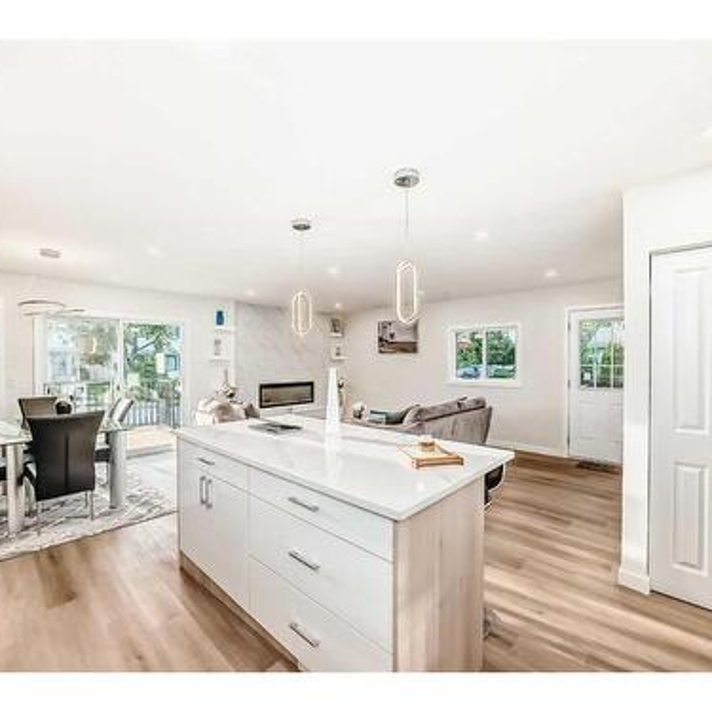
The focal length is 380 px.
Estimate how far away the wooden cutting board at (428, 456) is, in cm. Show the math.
Endpoints: (407, 459), (461, 455)
True span: about 23.9 cm
Span in the image = sqrt((461 - 407)^2 + (459 - 455)^2) = 54 px
Depth = focal length * true span / span in the image = 380 * 23.9 / 54 = 168.2 cm
